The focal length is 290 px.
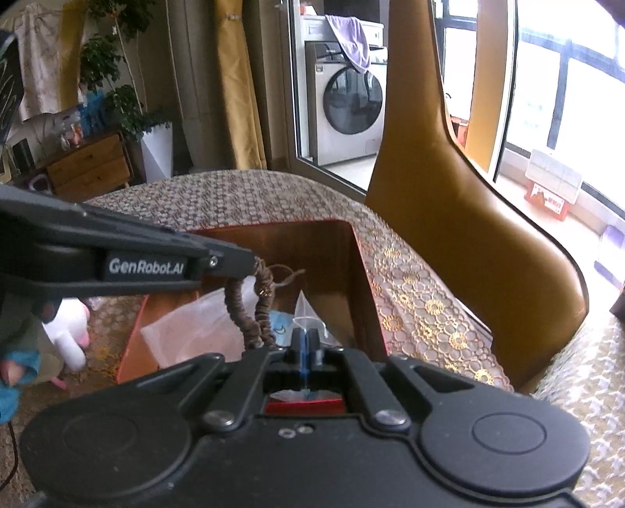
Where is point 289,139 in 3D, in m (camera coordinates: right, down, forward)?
(-0.101, -0.704, 1.505)

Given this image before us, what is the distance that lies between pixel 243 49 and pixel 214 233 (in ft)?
4.673

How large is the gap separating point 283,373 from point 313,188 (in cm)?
40.0

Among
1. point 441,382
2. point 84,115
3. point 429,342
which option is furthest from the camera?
point 84,115

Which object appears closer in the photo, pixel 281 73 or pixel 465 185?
pixel 465 185

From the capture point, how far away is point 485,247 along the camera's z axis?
0.472m

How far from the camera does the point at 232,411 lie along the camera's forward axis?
0.060 metres

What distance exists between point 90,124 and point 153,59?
22.34 inches

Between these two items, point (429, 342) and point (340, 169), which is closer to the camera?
point (429, 342)

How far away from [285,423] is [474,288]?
55.5 cm

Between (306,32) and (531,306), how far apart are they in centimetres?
162.1

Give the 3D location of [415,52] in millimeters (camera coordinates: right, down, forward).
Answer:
(231, -456, 461)

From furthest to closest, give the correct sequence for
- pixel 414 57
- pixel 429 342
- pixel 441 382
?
pixel 414 57 > pixel 429 342 > pixel 441 382

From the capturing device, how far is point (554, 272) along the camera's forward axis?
37.5cm

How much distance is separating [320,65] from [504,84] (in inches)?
45.59

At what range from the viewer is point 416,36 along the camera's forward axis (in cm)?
43.6

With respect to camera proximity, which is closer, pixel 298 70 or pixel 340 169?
pixel 298 70

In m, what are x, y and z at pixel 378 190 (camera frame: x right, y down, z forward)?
(0.182, -0.193, 0.711)

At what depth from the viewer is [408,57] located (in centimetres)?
47.8

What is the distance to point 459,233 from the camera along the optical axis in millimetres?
518

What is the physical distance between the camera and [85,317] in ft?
0.788

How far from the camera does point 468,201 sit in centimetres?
49.6

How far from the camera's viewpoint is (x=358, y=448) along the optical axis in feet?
0.170
